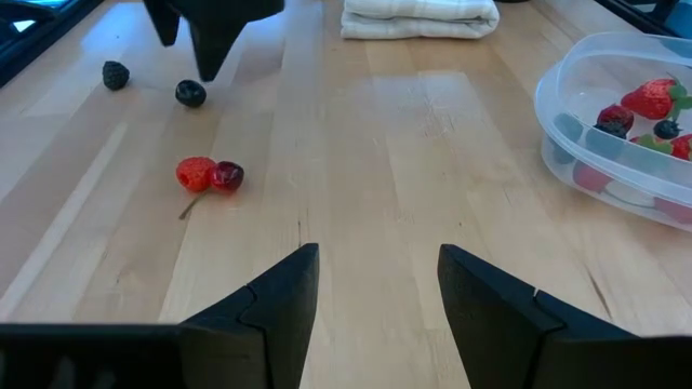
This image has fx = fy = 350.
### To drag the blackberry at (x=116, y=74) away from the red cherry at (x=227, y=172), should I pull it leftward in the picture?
yes

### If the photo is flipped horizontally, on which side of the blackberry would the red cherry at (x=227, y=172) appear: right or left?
left

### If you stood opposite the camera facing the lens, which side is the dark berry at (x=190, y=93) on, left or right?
right

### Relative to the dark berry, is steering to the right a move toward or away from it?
away from

